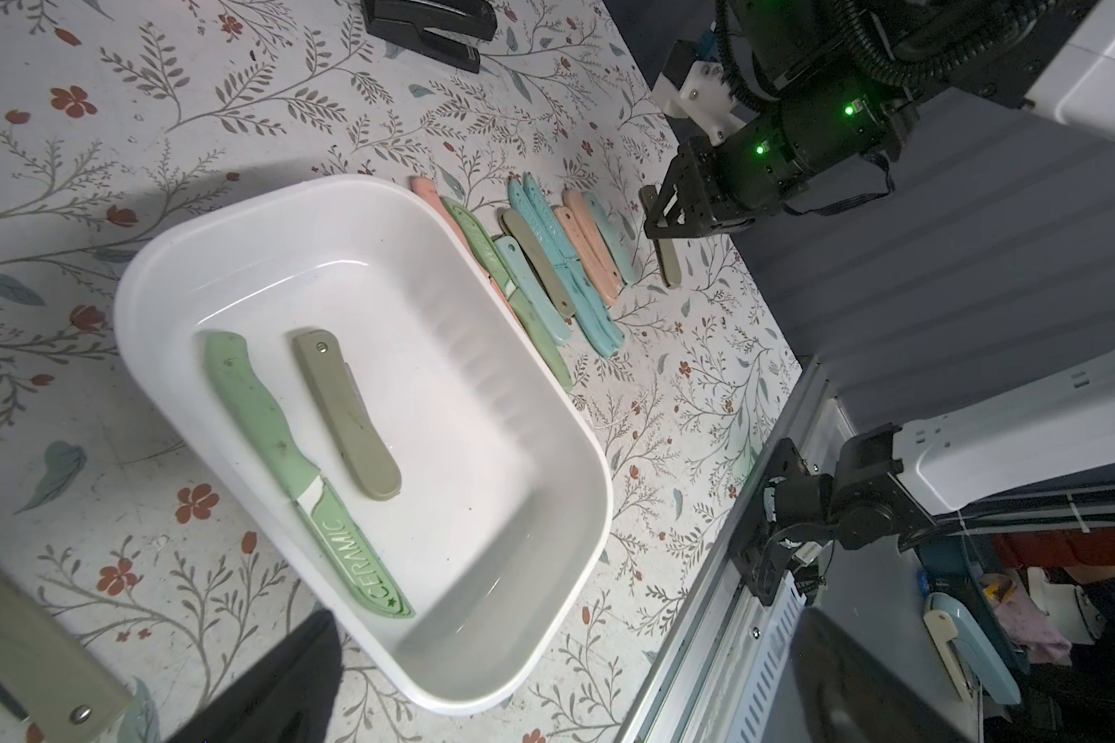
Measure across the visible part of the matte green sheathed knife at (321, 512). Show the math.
Real span ~ 16.6 cm
Edges: (210, 333), (385, 615)
Span in the image = sqrt((385 - 210)**2 + (615 - 333)**2) = 332 px
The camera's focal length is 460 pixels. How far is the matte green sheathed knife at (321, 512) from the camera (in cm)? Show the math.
Distance from the camera = focal length * real span / span in the image = 460 * 16.6 / 332 = 23.0 cm
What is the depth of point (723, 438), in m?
0.505
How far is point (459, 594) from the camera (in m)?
0.278
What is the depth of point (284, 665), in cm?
7.8
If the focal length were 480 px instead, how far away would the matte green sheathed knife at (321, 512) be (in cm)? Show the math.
Distance from the camera = focal length * real span / span in the image = 480 * 16.6 / 332 = 24.0 cm
